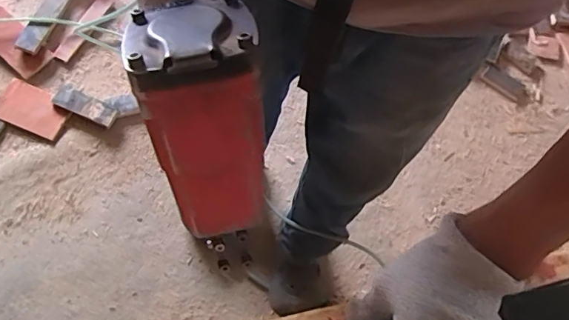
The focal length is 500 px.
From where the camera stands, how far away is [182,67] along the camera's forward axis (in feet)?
0.81

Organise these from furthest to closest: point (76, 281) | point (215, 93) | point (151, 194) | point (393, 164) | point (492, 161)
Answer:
point (492, 161)
point (151, 194)
point (76, 281)
point (393, 164)
point (215, 93)

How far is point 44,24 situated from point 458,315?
4.871ft

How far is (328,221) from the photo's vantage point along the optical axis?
0.95 metres

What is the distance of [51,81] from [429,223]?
1134 millimetres

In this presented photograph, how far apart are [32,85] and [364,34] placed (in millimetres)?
1195

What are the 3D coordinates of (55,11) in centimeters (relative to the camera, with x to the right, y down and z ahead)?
(-71.4, -46.4, 148.9)

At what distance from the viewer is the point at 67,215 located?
1246mm

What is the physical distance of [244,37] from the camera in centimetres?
25.6

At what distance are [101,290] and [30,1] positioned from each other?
972 millimetres

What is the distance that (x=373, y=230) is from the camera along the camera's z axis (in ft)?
4.41

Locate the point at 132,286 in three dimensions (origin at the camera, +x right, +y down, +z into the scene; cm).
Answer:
(-36.6, 30.4, 117.5)

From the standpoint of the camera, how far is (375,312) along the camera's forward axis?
0.42 m

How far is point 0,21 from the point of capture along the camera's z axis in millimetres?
1460

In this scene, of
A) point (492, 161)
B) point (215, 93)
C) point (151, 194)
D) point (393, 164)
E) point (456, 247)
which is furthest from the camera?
point (492, 161)

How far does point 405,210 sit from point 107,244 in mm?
786

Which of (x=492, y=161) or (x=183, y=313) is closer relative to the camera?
(x=183, y=313)

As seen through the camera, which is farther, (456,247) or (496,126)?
(496,126)

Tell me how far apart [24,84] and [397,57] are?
4.002 ft

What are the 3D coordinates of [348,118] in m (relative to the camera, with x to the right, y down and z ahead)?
(0.082, -0.054, 0.648)

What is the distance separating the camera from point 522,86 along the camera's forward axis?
5.287ft

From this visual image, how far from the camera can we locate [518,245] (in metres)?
0.37

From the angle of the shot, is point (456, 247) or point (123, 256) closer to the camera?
point (456, 247)
